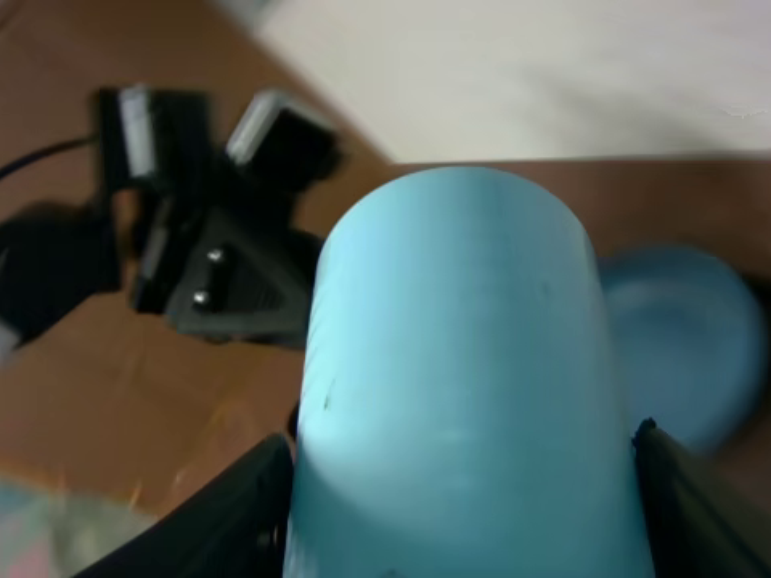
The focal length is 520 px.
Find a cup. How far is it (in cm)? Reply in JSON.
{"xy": [460, 352], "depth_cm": 8.2}
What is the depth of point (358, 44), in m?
0.721
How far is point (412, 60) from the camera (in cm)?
68.6
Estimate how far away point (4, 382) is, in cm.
81.4
